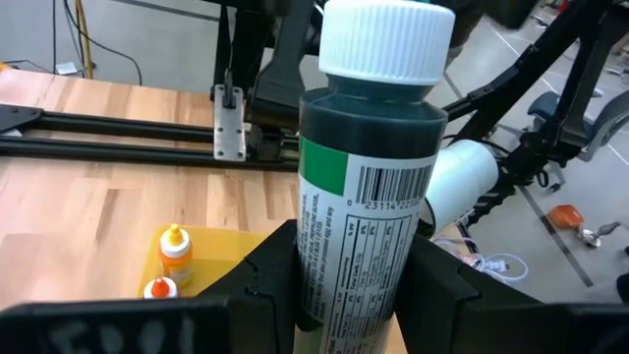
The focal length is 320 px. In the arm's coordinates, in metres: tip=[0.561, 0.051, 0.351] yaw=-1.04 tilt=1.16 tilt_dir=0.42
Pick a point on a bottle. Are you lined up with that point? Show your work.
Bottle: pixel (371, 128)
Spot straight below the gripper: (346, 235)
Error right in the picture ≈ -0.014 m (measured parallel to the ground, though from here the point appears right of the landing spot)
Error up in the picture ≈ -0.016 m (measured parallel to the ground, though from here the point appears above the landing spot)
Picture right, in the arm's axes = (cos(yaw), sin(yaw)) = (cos(-1.04), sin(-1.04)) = (0.506, -0.862)
Picture up, in the arm's axes = (-sin(yaw), cos(yaw)) = (0.862, 0.506)
Move = error right · picture right + error up · picture up = -0.014 · (0.506, -0.862) + (-0.016) · (0.862, 0.506) = (-0.021, 0.004) m
Target = tip + move = (0.561, 0.051) + (-0.021, 0.004) = (0.540, 0.055) m
Length of the move = √((-0.021)² + 0.004²) = 0.021 m
Lined up (within 0.02 m)? 0.021 ≥ 0.02, so no
